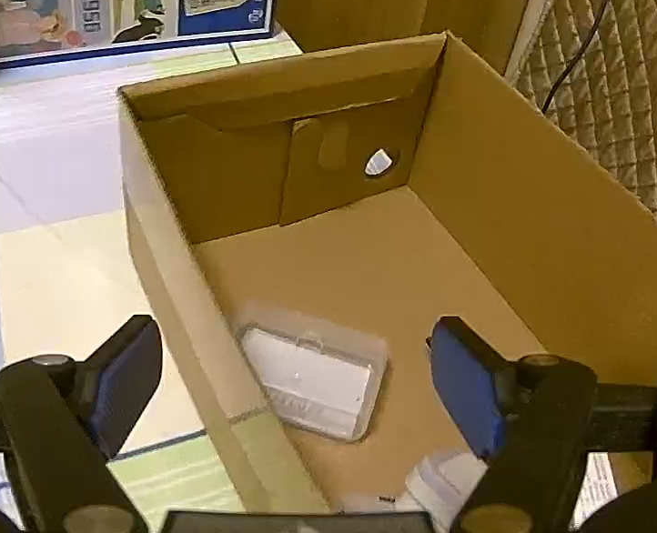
Of the two, the surface at x=53, y=260 and the surface at x=211, y=12, the farther is the surface at x=211, y=12.
In camera coordinates, the surface at x=145, y=497 has a depth of 0.31m.
The surface at x=217, y=404 is at a depth of 0.28m.
The distance between the lens and the surface at x=563, y=303 is 0.38m.
A string stretched from the surface at x=217, y=404 to the surface at x=353, y=65 would measure 0.20m.
